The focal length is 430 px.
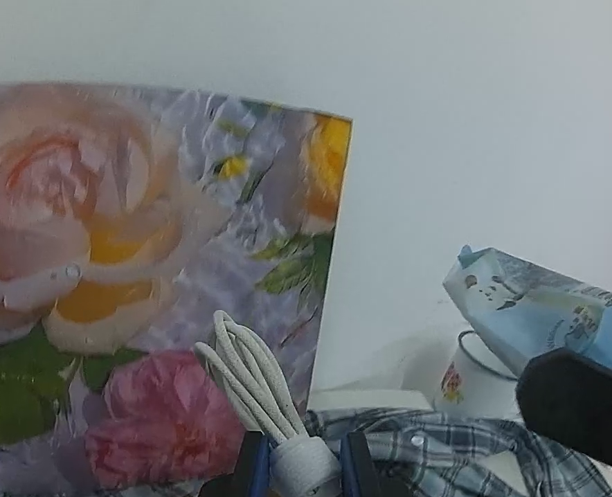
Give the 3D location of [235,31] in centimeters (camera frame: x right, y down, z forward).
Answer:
(-4.8, -15.7, 27.4)

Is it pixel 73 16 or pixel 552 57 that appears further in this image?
pixel 552 57

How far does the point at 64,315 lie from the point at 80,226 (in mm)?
57

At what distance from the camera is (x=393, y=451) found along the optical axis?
1.109 ft

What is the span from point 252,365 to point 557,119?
1.862 ft

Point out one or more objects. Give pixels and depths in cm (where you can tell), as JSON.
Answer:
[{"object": "flower-print board", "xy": [125, 283], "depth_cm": 25.5}, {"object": "coiled white cable", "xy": [267, 394]}]

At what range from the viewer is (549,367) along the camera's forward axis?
2.68 inches

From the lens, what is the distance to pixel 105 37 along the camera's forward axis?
0.231 metres

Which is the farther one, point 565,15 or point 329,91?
point 565,15

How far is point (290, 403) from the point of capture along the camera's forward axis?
0.121 m

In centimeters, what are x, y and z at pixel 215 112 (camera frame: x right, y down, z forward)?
(-5.7, -9.0, 26.4)

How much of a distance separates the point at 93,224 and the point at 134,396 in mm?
123

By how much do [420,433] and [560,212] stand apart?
427 mm

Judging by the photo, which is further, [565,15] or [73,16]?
[565,15]

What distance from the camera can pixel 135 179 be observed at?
0.248 meters

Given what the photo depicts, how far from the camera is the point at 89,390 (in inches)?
9.91

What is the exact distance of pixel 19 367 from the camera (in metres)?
0.226

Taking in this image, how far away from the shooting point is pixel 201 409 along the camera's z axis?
0.963 ft
